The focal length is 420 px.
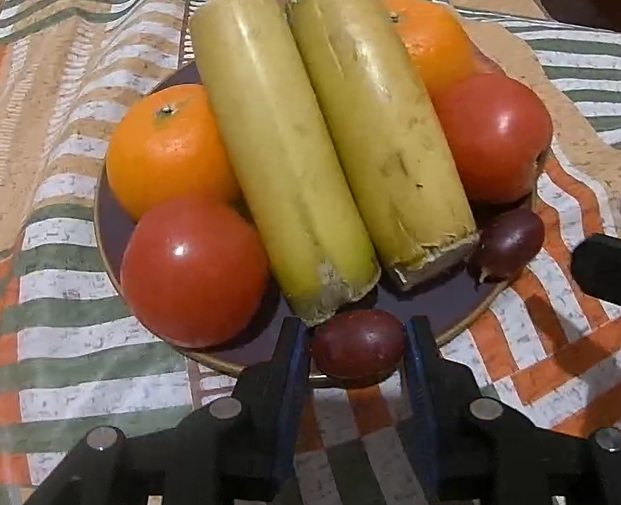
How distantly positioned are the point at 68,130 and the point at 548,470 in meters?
0.242

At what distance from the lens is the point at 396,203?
0.405ft

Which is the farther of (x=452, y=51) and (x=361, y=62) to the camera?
(x=452, y=51)

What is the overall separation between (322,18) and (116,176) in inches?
3.88

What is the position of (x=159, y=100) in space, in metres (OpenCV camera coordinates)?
(-0.061, -0.059, 0.151)

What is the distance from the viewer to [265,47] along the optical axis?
120mm

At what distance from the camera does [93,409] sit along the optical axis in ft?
0.443

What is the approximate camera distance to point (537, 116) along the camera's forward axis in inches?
5.13

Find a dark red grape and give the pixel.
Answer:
(357, 346)

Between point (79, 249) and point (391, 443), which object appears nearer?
point (391, 443)

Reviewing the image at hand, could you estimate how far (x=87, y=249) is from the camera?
0.169 m

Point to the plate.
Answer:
[114, 255]

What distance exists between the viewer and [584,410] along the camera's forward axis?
4.75 inches

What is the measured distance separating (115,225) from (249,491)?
132 mm

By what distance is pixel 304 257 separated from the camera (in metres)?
0.125

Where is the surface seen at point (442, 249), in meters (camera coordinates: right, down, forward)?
(0.040, -0.001, 0.122)

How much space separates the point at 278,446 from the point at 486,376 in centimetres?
9.0

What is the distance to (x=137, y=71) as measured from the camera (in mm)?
217
